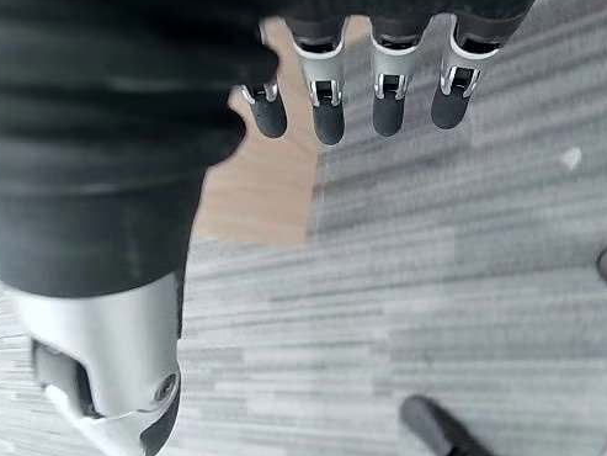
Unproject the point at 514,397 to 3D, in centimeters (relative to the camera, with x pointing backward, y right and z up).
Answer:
(-56.5, 30.8, -24.8)

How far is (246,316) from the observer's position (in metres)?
0.859

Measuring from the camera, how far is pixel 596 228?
0.521 metres

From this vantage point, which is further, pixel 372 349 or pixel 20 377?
pixel 20 377

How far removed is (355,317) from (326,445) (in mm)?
244

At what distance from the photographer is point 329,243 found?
29.75 inches

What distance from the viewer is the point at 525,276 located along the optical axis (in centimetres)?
56.7

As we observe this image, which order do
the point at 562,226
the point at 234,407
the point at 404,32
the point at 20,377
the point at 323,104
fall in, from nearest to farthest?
the point at 404,32 → the point at 323,104 → the point at 562,226 → the point at 234,407 → the point at 20,377

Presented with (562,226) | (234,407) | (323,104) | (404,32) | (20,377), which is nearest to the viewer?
(404,32)

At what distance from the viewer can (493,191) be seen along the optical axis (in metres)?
0.598

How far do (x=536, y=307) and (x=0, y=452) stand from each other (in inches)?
72.94

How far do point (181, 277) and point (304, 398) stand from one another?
76.4 centimetres

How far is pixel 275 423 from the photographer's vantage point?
0.794m

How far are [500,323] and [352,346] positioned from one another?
0.256m

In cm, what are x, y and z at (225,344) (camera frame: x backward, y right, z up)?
(-88.8, -17.4, -26.2)

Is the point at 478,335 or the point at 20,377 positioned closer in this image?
the point at 478,335

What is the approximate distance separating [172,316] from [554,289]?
61.5 cm

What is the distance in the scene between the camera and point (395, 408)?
0.659 metres

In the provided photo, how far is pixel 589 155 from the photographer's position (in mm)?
532

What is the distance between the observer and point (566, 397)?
529 mm

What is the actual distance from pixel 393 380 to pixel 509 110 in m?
0.480

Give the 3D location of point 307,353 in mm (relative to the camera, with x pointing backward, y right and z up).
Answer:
(-765, 7, -244)

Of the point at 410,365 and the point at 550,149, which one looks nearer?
the point at 550,149
